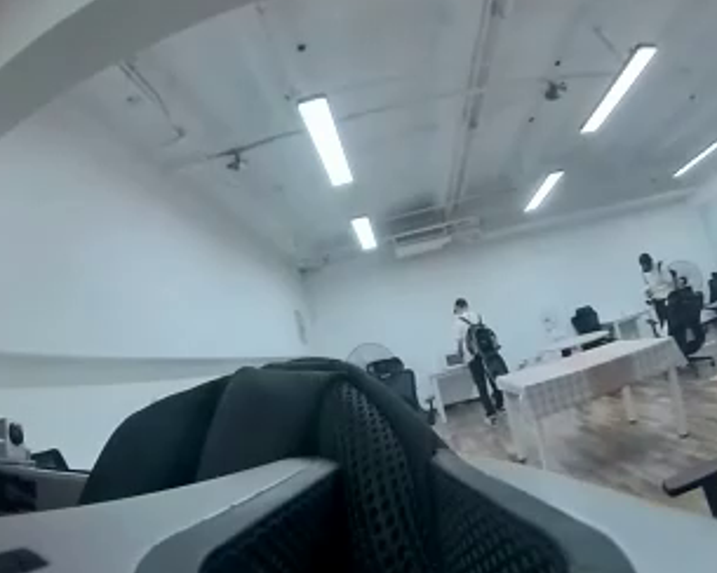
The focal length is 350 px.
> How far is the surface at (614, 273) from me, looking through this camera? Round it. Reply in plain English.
In this image, the depth of the surface at (614, 273) is roughly 5.55 metres.
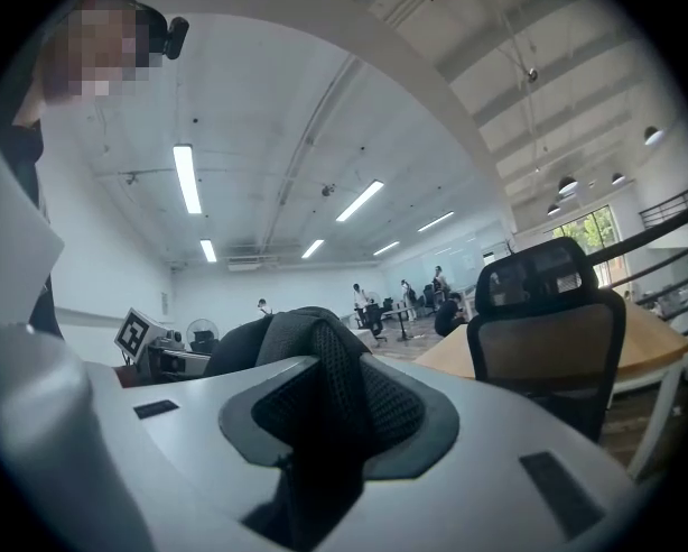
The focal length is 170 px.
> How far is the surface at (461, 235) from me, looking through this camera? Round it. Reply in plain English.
In this image, the depth of the surface at (461, 235) is roughly 4.92 metres.
